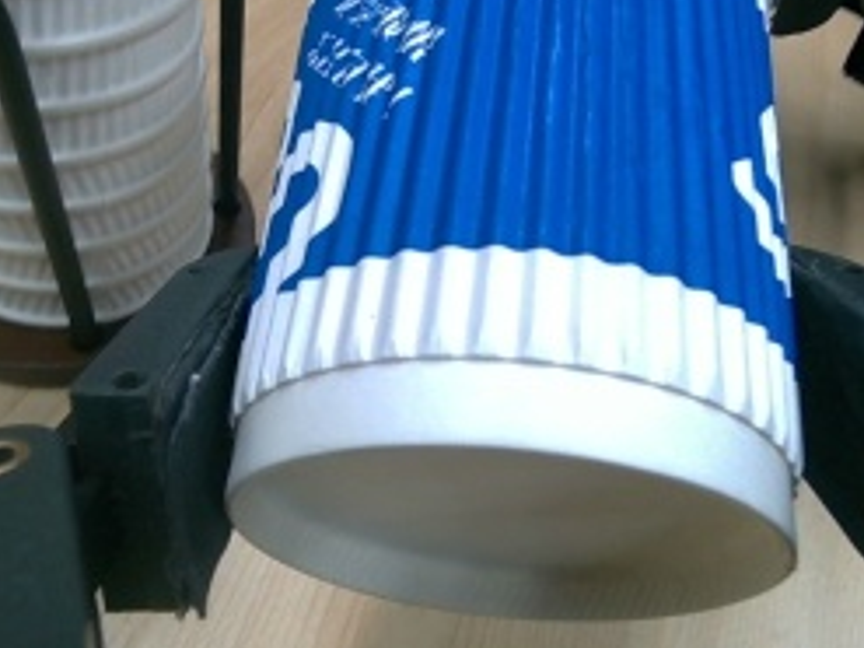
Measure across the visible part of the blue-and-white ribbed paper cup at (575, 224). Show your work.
True span ≈ 5.0 cm
Edges: (271, 224), (781, 224)
Span in the image = 781 - 271 = 510 px
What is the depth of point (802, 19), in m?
0.145
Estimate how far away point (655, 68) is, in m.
0.071
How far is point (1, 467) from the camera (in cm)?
6.2
